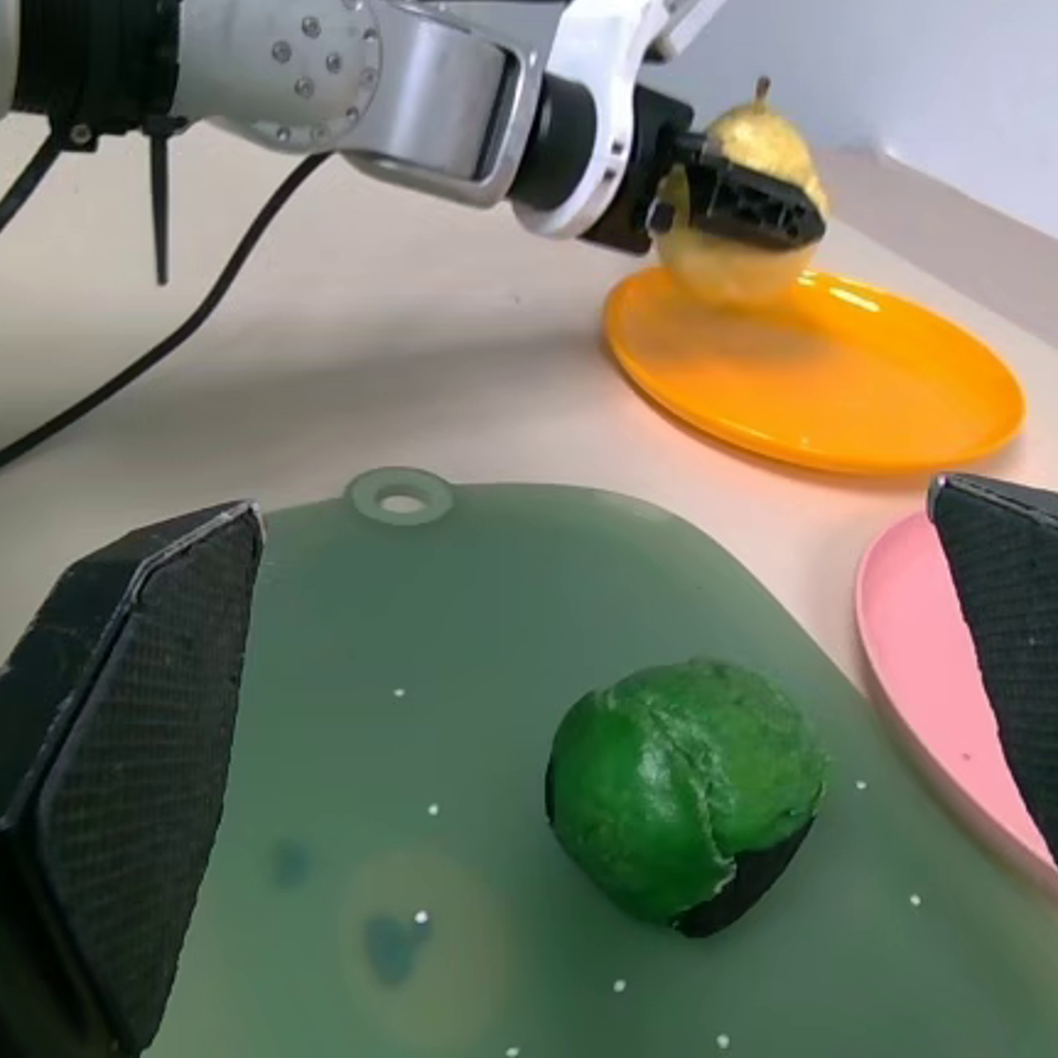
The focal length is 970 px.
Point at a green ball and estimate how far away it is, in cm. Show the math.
Location: (688, 769)
Endpoints: (590, 878), (780, 688)
Size in pixels = √((780 − 590)² + (878 − 688)²) = 269 px
Real size ≈ 5.9 cm
Distance from the camera = focal length × real size ÷ size in pixels = 970 × 5.9 ÷ 269 = 21.3 cm
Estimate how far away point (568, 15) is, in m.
0.376
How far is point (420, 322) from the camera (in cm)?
46.4
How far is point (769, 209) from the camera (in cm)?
39.8
